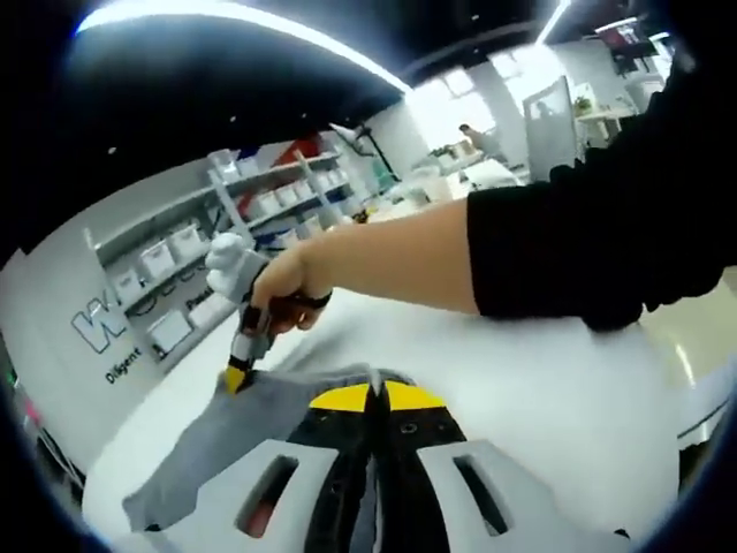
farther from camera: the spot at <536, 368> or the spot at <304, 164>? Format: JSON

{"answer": "spot at <304, 164>"}

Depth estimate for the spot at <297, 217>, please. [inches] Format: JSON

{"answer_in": 146.5}

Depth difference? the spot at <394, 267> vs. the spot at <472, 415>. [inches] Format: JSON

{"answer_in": 3.3}

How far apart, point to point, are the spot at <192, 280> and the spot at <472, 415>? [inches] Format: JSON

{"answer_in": 112.5}

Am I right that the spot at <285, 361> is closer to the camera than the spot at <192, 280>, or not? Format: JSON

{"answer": true}

